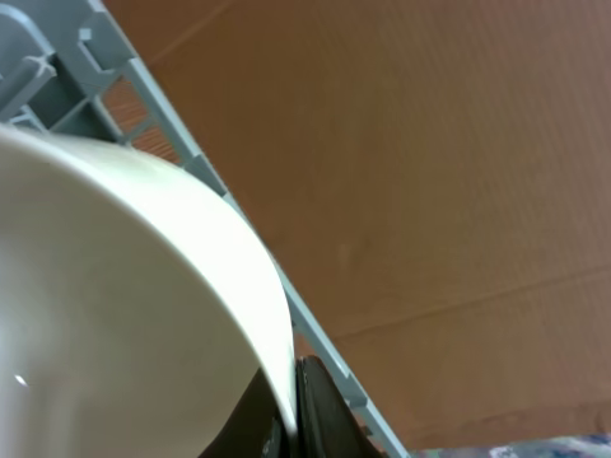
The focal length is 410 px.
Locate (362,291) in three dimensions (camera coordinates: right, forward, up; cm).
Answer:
(6.3, 46.9, -7.1)

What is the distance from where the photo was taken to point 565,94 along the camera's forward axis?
1.087ft

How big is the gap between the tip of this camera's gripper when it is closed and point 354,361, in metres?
0.446

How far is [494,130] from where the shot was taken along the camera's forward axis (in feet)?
1.179

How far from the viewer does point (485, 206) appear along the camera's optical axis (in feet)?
1.290

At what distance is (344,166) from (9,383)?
0.334 metres

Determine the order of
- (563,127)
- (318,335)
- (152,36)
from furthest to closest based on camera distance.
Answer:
(152,36) → (563,127) → (318,335)

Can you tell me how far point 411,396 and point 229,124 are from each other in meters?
0.394

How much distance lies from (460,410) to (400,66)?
1.342 ft

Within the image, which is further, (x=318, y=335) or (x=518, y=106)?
(x=518, y=106)

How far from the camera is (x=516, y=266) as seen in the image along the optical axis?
41.2 centimetres

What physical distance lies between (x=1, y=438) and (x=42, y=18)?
225 mm

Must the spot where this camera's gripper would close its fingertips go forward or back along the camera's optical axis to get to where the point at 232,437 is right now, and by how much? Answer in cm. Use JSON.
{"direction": "back", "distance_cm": 3.6}

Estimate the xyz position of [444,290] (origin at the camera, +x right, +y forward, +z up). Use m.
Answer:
(0.148, 0.444, -0.066)

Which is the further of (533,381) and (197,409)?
(533,381)

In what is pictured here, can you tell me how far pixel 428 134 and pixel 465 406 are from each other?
34.0 centimetres

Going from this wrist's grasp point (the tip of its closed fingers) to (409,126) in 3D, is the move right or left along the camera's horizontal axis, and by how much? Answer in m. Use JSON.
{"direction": "right", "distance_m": 0.097}

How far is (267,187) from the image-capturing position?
0.442 m

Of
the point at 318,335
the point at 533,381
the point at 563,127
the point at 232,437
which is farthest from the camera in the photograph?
the point at 533,381

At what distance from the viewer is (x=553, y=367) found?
0.452 meters

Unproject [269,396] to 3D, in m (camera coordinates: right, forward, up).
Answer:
(-0.006, 0.072, -0.029)

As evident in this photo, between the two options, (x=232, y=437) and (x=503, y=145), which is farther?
(x=503, y=145)

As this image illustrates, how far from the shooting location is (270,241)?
469 mm

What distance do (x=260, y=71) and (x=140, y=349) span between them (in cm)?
31.7

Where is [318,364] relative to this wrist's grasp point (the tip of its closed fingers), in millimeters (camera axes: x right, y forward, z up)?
(6, -7, 6)

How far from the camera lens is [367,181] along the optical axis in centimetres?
41.2

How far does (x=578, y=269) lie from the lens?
397mm
